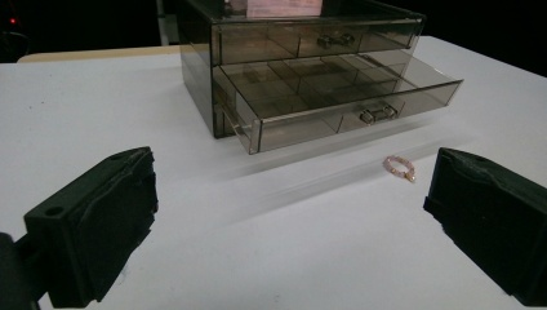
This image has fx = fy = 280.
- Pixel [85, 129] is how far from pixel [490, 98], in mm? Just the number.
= 510
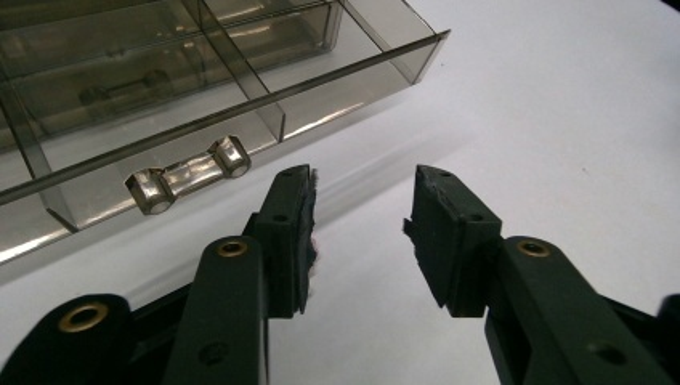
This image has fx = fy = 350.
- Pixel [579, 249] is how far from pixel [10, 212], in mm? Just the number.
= 224
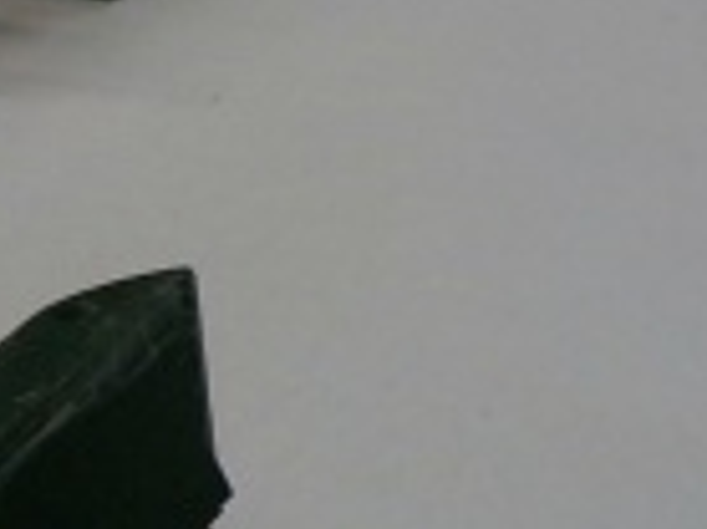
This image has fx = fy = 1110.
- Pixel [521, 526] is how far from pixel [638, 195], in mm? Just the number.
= 85
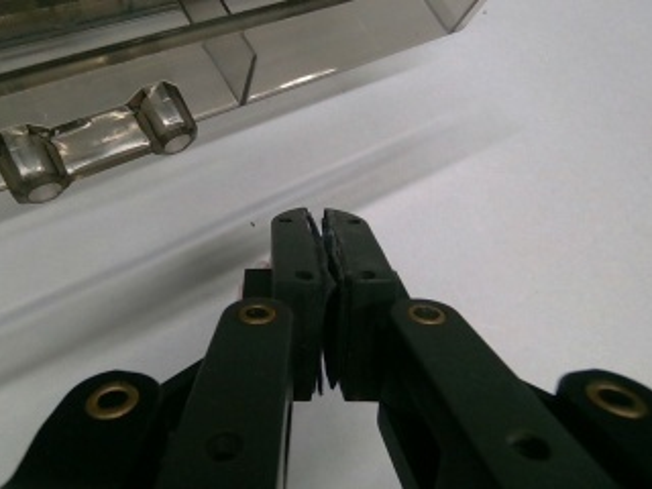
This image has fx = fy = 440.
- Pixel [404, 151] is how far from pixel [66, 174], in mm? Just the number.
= 113
